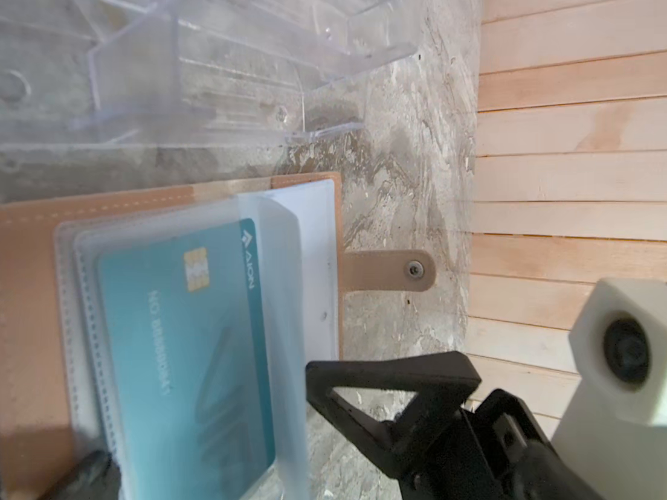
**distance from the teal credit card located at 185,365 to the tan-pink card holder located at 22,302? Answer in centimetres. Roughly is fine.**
4

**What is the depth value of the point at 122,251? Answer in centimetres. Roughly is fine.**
9

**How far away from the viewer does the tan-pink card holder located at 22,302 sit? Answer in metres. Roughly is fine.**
0.08

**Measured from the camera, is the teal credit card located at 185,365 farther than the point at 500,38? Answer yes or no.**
no

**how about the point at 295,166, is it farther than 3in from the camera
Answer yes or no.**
yes

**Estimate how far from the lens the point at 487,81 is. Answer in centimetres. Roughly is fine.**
64

